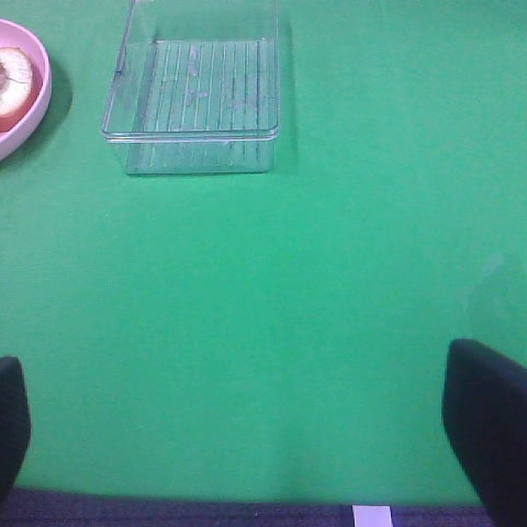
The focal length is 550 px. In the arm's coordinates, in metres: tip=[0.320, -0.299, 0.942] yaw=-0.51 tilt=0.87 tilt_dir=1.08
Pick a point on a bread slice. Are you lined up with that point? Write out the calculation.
Bread slice: at (19, 93)
Where the gripper would land if lowered straight down: (224, 484)
Error right in the image ~ -0.174 m
Error up in the image ~ 0.309 m
Image right, in the arm's axes = (cos(yaw), sin(yaw)) = (cos(-0.51), sin(-0.51)) = (0.873, -0.488)
Image up, in the arm's axes = (-sin(yaw), cos(yaw)) = (0.488, 0.873)
Move = error right * image right + error up * image up = -0.174 * (0.873, -0.488) + 0.309 * (0.488, 0.873) = (-0.001, 0.355) m
Goal = tip + move = (0.320, -0.299) + (-0.001, 0.355) = (0.319, 0.056) m
Length of the move = sqrt((-0.001)**2 + 0.355**2) = 0.355 m
Lined up (within 0.02 m)? 0.355 >= 0.02, so no
